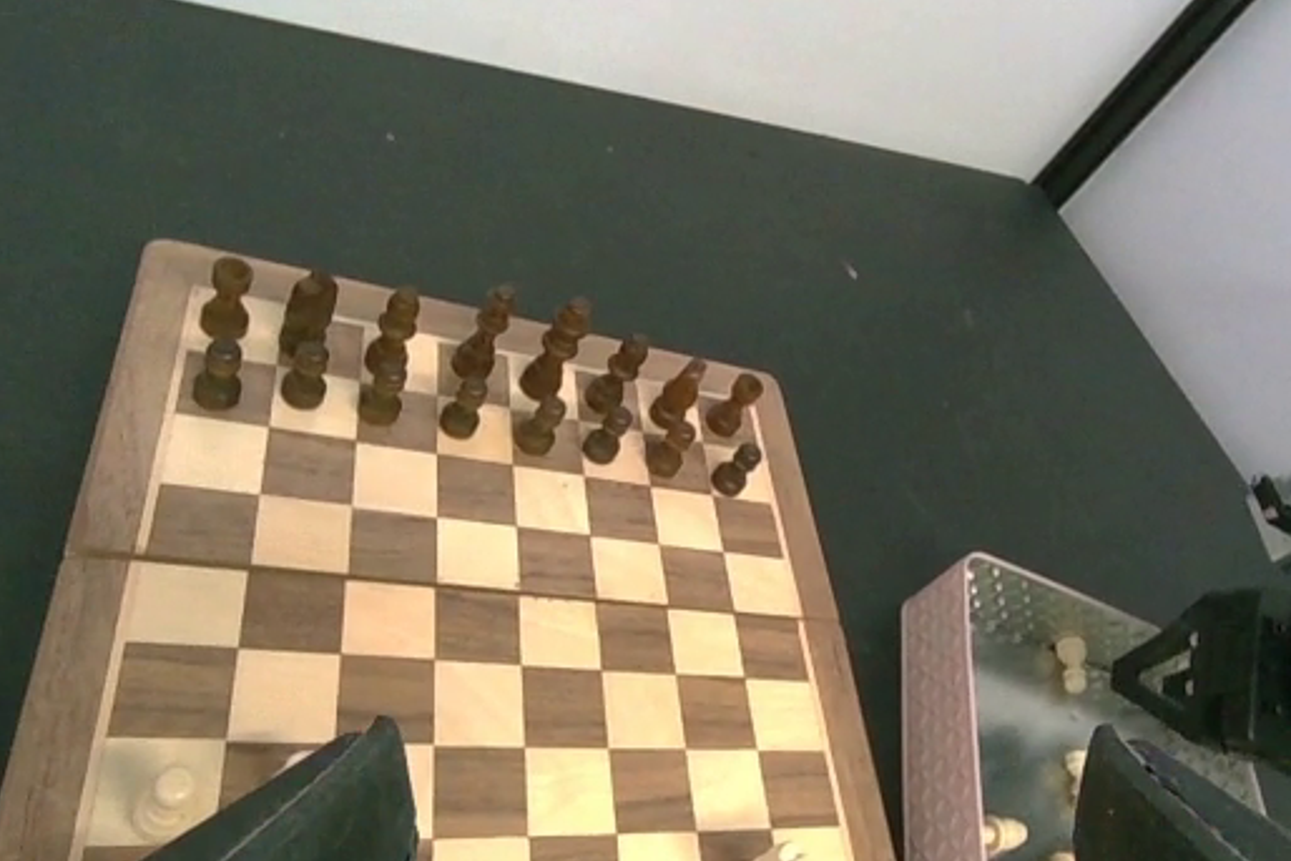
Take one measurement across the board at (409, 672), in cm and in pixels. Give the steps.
True size ≈ 29.0 cm
Opposite edges: (56, 594), (872, 775)
Size in the image = √((872 − 56)² + (775 − 594)²) = 836 px
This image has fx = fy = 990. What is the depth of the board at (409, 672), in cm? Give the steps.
Distance from the camera = focal length × true size ÷ size in the image = 990 × 29.0 ÷ 836 = 34.3 cm
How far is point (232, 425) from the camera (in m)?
0.349
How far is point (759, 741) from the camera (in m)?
0.378
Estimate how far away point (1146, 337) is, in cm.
88.1
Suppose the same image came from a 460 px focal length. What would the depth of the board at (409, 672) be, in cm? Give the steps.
Distance from the camera = focal length × true size ÷ size in the image = 460 × 29.0 ÷ 836 = 16.0 cm
